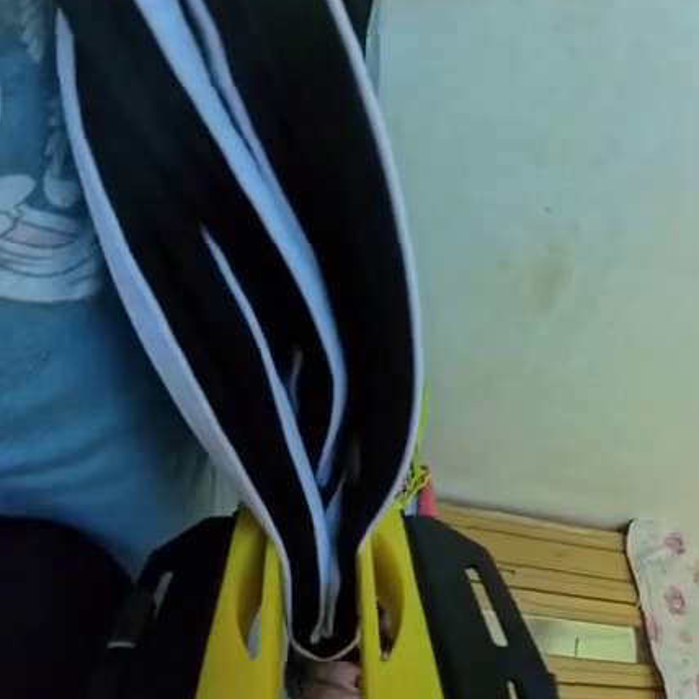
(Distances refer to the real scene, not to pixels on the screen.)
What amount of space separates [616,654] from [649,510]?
0.83 meters

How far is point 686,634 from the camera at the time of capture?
177.5cm

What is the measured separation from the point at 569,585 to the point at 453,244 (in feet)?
5.86

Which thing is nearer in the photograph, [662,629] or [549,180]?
[549,180]

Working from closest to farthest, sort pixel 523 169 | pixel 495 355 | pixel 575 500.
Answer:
pixel 523 169 < pixel 495 355 < pixel 575 500

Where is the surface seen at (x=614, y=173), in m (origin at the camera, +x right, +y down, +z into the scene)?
(0.760, -0.572, 1.246)

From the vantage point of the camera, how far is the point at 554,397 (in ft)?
6.08

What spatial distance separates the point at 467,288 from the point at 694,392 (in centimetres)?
108.7

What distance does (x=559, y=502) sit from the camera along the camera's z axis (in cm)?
229.6

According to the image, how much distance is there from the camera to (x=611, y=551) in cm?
216.8

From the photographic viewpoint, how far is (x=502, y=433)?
2039mm

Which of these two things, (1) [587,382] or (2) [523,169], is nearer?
(2) [523,169]

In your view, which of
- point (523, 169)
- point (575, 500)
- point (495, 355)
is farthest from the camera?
point (575, 500)

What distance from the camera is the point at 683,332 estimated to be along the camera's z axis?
1.52 meters

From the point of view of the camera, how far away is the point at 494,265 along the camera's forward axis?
60.34 inches

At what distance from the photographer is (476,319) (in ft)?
5.51

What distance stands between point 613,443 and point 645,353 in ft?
1.78

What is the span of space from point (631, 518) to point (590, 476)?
1.736 feet

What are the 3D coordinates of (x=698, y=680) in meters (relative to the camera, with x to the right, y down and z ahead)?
(1.938, 1.513, 1.580)

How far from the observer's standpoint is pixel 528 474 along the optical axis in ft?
7.19

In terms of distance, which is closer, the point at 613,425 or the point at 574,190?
the point at 574,190

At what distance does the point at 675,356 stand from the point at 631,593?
4.392 feet

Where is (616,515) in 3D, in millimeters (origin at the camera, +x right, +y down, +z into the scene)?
(1556, 826, 2277)
